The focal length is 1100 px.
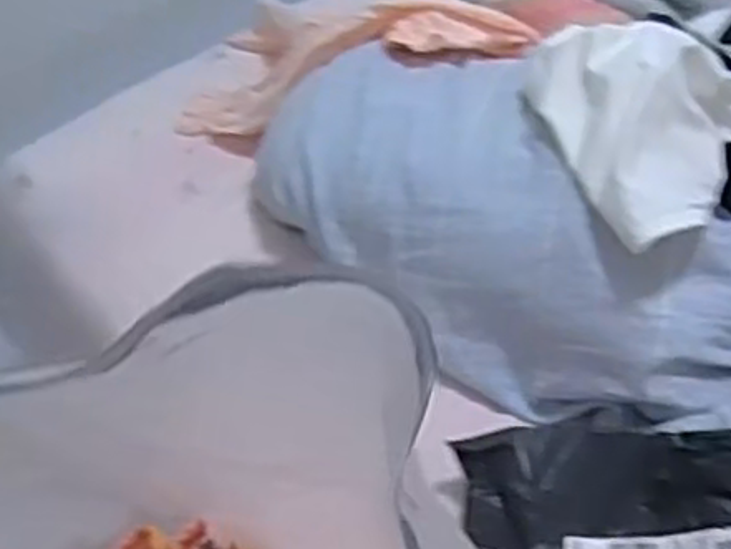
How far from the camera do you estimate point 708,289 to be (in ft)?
2.938

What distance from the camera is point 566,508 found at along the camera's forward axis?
0.871 m

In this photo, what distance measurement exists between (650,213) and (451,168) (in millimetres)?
196

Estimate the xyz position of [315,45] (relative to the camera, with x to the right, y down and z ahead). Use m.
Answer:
(-0.051, -0.232, 1.145)

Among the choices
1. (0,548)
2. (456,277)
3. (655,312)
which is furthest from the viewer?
(456,277)

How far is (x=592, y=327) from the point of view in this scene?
0.905m

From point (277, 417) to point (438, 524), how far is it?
0.336m

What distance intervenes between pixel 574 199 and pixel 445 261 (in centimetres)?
12.9

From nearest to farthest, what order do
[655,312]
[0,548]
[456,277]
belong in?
[0,548] < [655,312] < [456,277]

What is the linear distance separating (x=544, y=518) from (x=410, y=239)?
279 mm

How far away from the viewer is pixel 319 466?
873 mm

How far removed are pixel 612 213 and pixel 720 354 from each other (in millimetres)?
143

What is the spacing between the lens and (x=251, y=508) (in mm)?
922

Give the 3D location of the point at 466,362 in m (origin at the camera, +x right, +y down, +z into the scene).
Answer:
(0.091, 0.080, 0.984)

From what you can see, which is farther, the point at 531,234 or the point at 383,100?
the point at 383,100

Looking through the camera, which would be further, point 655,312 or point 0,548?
point 655,312

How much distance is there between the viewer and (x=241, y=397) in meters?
0.898

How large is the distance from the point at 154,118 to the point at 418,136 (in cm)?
36.9

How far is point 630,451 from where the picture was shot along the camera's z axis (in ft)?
2.872

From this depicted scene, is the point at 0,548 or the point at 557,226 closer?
the point at 0,548

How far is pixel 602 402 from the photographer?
0.918 meters

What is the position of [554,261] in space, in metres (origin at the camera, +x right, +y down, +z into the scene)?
(0.156, -0.010, 0.915)

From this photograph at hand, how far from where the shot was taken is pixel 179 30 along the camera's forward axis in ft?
7.937
